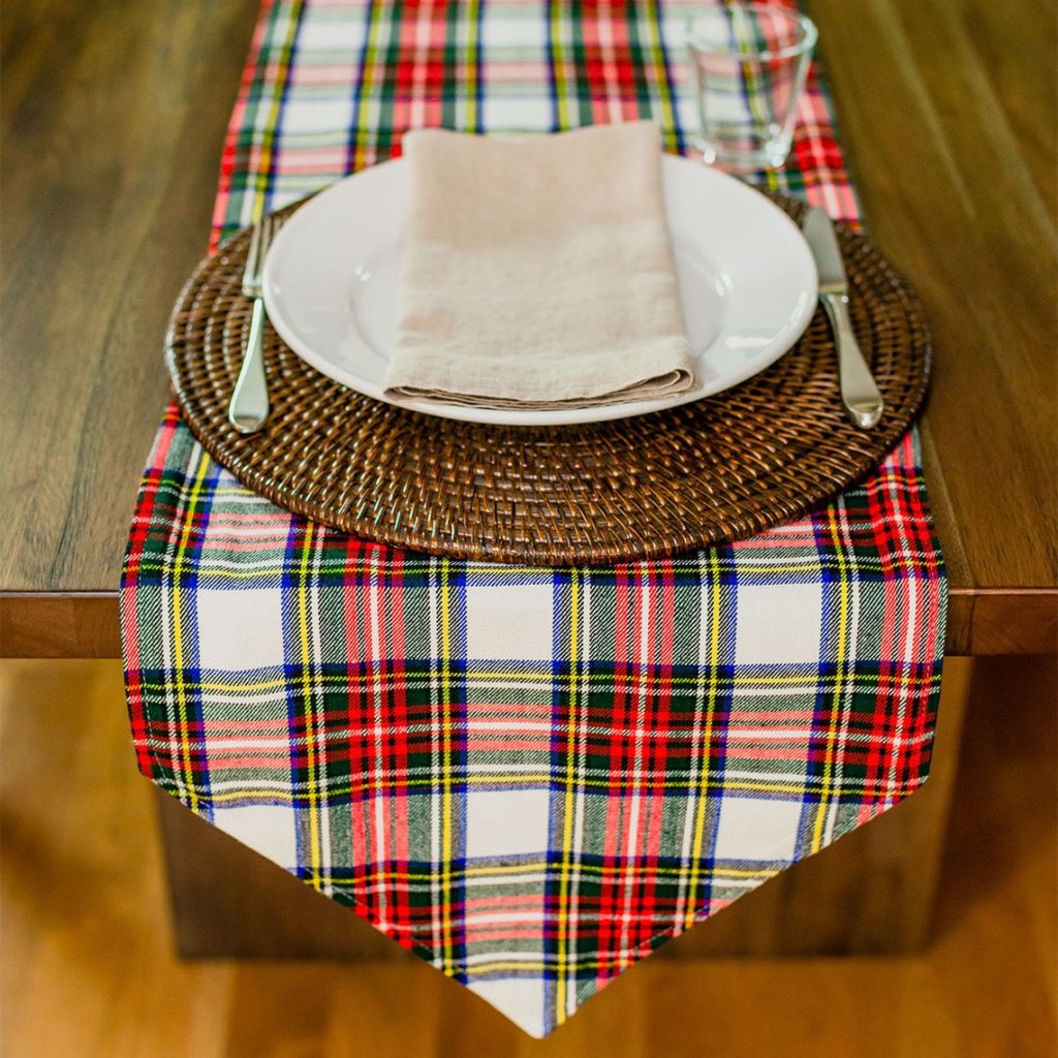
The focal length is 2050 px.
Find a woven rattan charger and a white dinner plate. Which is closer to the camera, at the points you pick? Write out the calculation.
Woven rattan charger: at (553, 467), depth ≈ 92.8 cm
White dinner plate: at (708, 252), depth ≈ 103.8 cm
Depths: 92.8 < 103.8
Closer: woven rattan charger
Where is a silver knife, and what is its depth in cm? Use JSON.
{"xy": [841, 324], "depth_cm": 100.0}
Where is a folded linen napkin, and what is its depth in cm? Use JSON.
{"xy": [538, 272], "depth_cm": 100.5}
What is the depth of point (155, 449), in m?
0.954
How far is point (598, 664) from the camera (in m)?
0.910
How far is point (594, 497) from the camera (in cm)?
91.4
